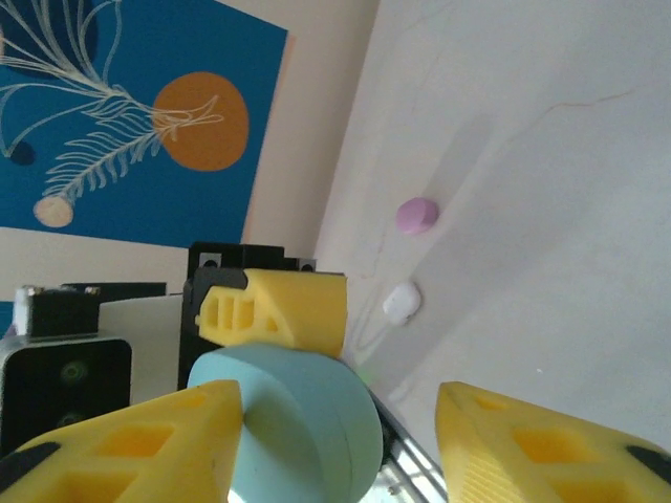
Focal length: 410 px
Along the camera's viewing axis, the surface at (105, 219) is 67.6 cm out.
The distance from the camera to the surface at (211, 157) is 71.9 cm.
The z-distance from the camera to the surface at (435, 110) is 55.0 cm.
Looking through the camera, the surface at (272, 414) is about 9.3 cm away.
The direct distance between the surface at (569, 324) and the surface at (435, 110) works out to 32.4 cm.
